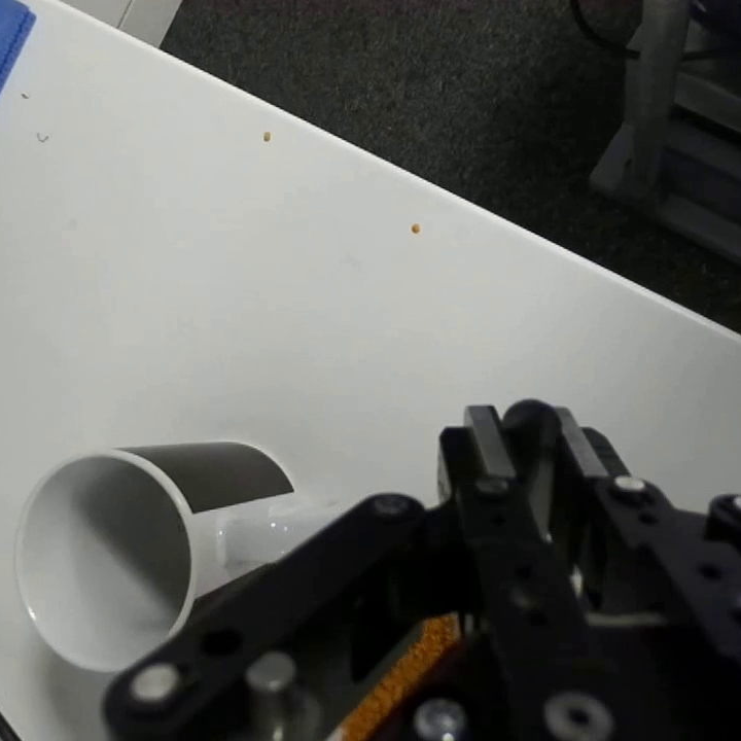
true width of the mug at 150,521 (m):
0.069
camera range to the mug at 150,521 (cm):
35.5
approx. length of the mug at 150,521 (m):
0.121
